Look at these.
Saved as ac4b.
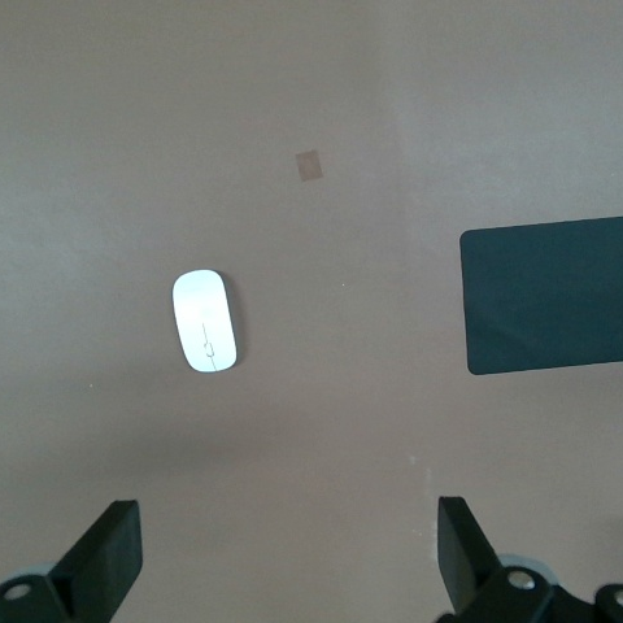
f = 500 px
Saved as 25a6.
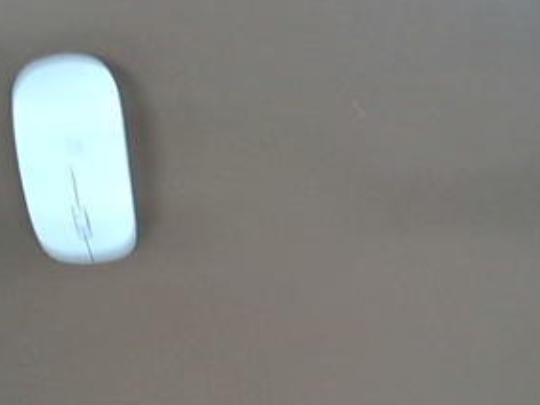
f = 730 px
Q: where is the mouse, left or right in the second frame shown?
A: left
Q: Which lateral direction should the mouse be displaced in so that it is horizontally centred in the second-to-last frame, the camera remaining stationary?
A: right
